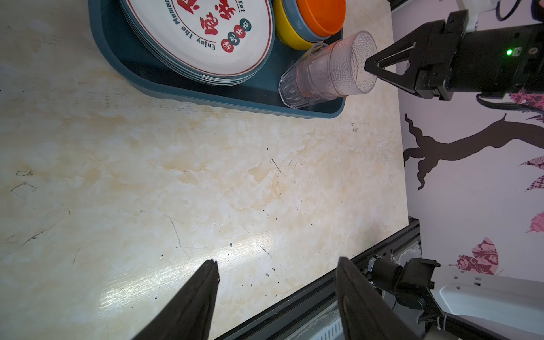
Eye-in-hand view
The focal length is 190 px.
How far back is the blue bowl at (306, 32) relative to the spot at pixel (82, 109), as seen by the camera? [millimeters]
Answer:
about 92 mm
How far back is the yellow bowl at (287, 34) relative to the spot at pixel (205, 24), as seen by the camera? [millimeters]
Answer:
about 60 mm
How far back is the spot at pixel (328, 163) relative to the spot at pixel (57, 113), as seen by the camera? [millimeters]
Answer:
about 230 mm
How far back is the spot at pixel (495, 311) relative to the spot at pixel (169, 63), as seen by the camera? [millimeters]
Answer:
about 64 mm
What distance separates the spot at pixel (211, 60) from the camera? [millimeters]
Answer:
about 258 mm
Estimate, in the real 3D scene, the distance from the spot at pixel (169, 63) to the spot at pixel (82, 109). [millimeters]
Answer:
about 105 mm
